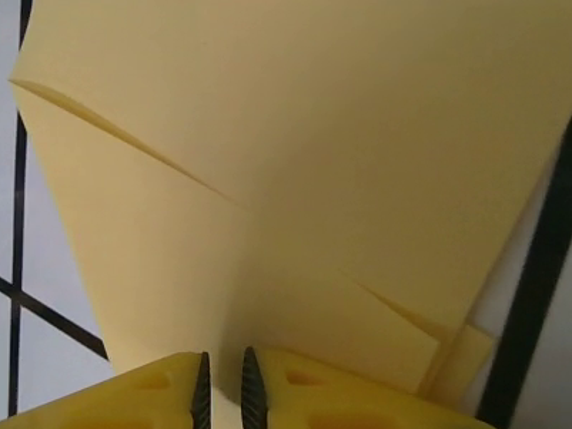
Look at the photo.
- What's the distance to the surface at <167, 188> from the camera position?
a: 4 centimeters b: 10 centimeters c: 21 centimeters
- b
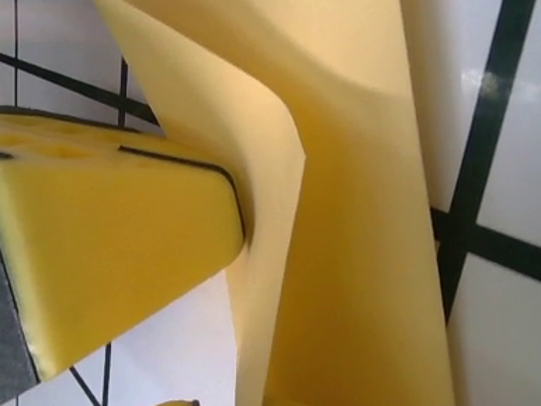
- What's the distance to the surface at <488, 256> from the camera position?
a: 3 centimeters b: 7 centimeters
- b
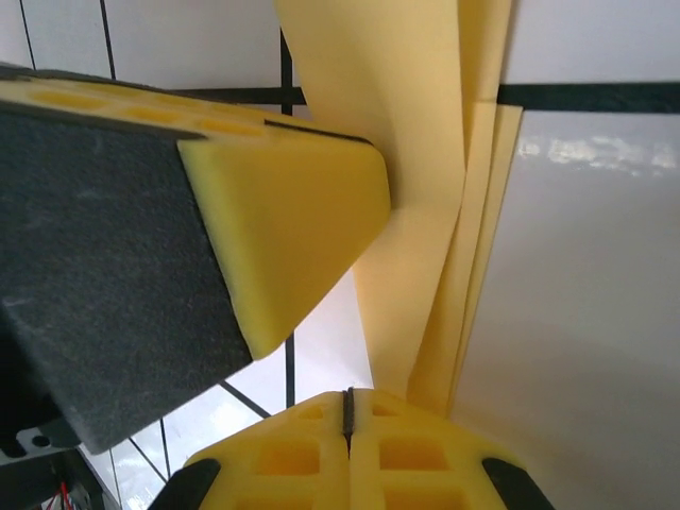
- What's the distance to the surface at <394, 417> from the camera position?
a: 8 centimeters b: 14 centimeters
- a
